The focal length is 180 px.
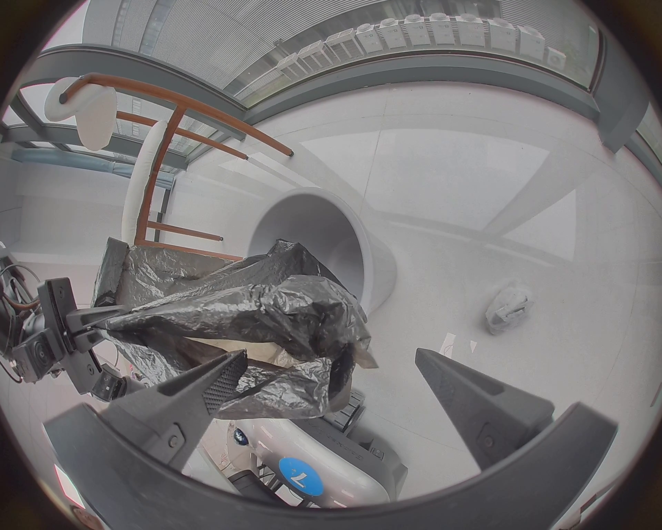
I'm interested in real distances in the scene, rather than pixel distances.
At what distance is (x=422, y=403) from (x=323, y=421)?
8.83 inches

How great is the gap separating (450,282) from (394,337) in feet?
0.553

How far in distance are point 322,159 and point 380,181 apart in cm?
20.9

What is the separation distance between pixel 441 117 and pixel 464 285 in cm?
40.0

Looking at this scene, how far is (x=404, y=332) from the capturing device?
1.176 feet

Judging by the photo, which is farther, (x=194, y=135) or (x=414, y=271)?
(x=194, y=135)

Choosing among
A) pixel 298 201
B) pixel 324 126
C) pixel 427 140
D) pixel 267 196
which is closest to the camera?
pixel 298 201

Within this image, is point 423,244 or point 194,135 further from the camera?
point 194,135

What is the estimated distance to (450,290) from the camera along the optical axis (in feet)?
1.028

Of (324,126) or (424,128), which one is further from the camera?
(324,126)

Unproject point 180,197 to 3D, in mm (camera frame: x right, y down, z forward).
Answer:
(-1564, -704, 1464)

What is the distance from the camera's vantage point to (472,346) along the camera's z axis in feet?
0.916

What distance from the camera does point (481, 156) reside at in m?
0.272

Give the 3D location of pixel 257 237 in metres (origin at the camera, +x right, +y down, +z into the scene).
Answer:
(-0.116, -0.044, 0.273)

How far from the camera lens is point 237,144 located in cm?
81.8

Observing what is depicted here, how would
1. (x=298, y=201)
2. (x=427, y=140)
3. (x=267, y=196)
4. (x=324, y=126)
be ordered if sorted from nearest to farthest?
(x=298, y=201), (x=427, y=140), (x=324, y=126), (x=267, y=196)

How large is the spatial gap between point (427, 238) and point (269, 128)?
2.644 feet

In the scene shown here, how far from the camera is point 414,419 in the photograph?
12.63 inches

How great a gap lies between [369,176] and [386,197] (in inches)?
3.03

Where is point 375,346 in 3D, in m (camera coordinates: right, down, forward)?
(0.106, 0.189, 0.391)

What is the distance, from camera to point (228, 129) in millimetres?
691

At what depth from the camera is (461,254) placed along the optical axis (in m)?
0.305

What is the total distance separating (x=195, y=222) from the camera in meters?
1.071
